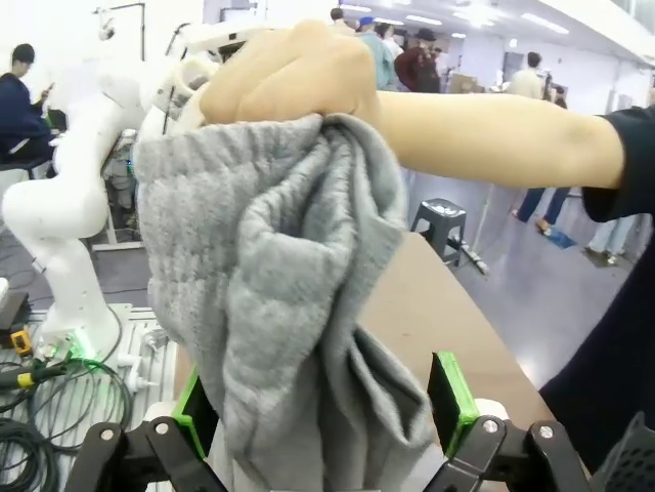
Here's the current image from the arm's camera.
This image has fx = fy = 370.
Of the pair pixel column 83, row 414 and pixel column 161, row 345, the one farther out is pixel column 161, row 345.
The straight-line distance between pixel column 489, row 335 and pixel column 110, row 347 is 80cm.
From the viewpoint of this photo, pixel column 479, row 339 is 66cm away.
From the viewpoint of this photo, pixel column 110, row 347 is 71cm away.
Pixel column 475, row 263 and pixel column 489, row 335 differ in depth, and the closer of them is pixel column 489, row 335.
